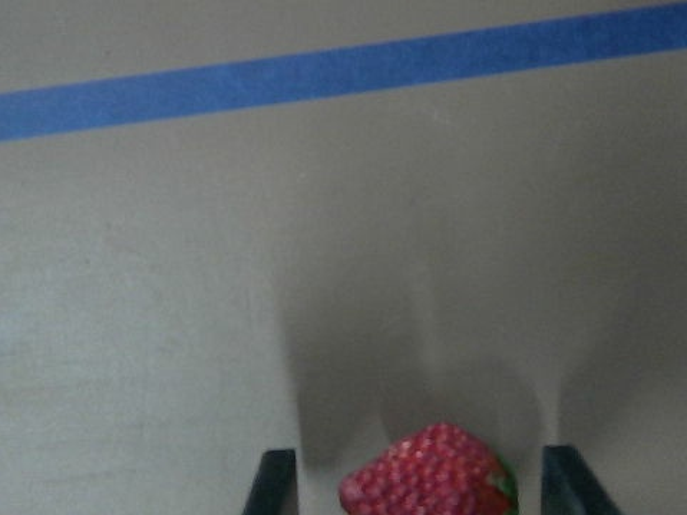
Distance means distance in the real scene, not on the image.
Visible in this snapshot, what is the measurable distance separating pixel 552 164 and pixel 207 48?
81mm

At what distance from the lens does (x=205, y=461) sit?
0.541 feet

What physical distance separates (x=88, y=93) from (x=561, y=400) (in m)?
0.131

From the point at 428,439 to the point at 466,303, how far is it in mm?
33

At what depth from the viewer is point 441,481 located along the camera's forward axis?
0.479 ft

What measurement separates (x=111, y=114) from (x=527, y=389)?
11.6cm

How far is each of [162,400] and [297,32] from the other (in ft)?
0.299

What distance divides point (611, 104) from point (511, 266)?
43 millimetres

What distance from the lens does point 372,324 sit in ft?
0.519

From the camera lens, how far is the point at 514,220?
0.153m

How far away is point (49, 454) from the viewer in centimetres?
16.4

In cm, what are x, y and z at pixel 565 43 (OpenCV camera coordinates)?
(4.9, -4.7, 14.5)

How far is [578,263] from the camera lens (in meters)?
0.155

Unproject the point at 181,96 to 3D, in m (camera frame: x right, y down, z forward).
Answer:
(-0.036, -0.035, 0.147)

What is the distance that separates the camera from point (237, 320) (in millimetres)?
158

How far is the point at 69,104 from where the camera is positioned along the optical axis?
5.79 inches

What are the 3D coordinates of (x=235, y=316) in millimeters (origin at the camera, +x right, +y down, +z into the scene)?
(-25, 14, 157)

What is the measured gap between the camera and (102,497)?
0.166 metres
